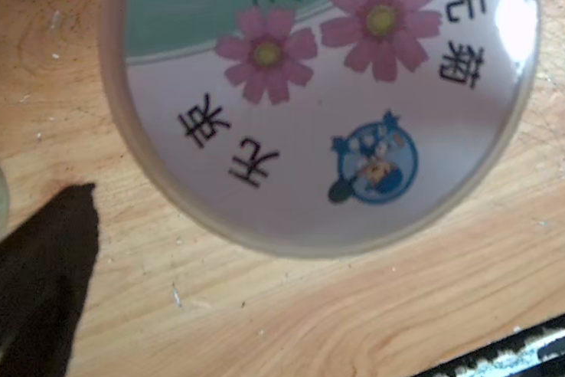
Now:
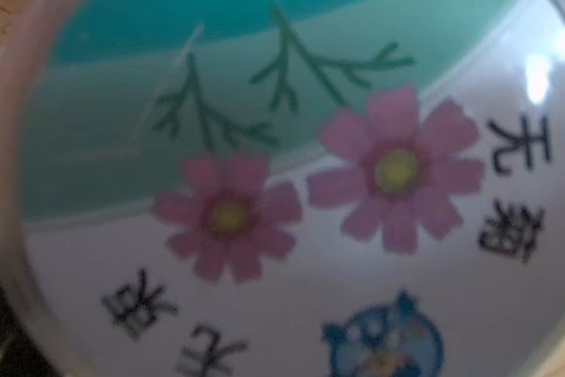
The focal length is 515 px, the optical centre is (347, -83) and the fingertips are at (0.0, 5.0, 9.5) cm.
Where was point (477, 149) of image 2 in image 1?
[435, 3]
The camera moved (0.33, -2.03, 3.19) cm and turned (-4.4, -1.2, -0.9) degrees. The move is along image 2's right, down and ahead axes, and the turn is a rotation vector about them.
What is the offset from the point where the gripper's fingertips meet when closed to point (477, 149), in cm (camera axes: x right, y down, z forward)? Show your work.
Match in image 1: (435, 3)
Lens distortion: small
Without the rotation = (435, 3) rotated by (4.4, 1.2, 0.9) degrees = (444, -36)
Parallax in y = -36 - 149 = -185 px
Pixels from centre = -36 - (-83) = 47 px
Depth = (focal length * move down - pixels from centre * move ahead) / parallax = (515 * (-2.03) - 47 * 3.19) / (-185) = (-1045.45 - 149.93) / (-185) = -1195.38 / (-185) = 6.5 cm
Right of the camera ~ 1.6 cm
Down from the camera ~ 2.7 cm
From the fingertips = (right, down, depth) - fingertips = (1.6, 2.7, 6.5) - (0.0, 5.0, 9.5) = (1.6, -2.3, -3.0) cm
If I closed now, would that point be between the fingertips? no
